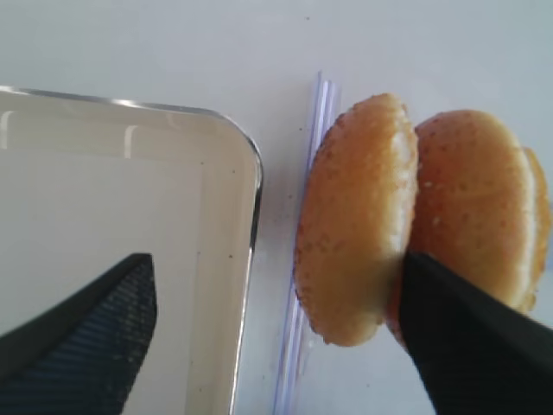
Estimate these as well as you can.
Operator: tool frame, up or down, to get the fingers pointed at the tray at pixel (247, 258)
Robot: Go down.
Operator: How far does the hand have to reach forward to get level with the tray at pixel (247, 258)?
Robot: Approx. 8 cm.
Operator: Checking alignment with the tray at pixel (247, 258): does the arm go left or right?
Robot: From what I can see, left.
